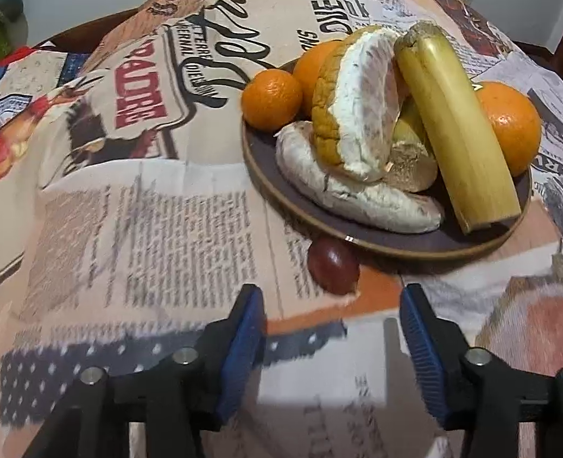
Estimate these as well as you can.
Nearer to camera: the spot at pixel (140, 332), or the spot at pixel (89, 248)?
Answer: The spot at pixel (140, 332).
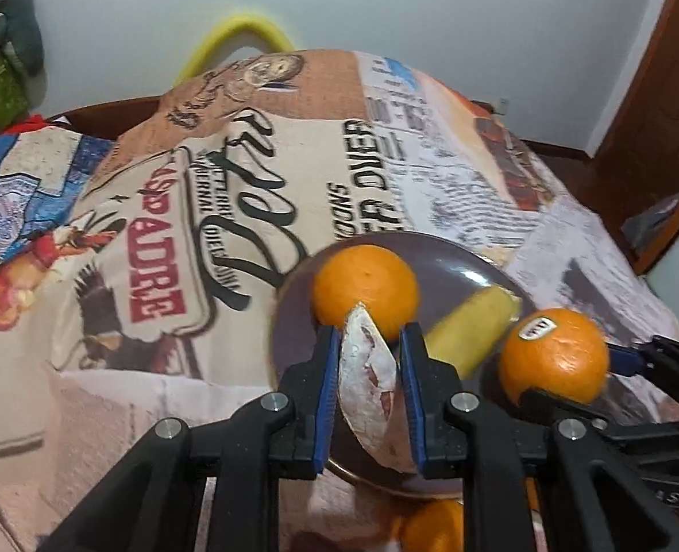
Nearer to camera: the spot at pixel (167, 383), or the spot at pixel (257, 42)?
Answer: The spot at pixel (167, 383).
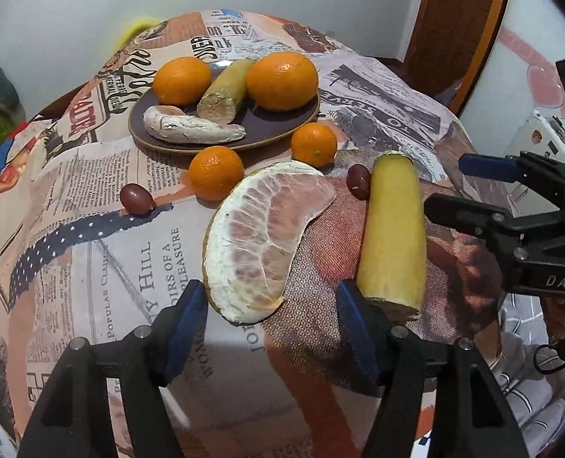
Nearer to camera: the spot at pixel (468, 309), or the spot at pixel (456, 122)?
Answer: The spot at pixel (468, 309).
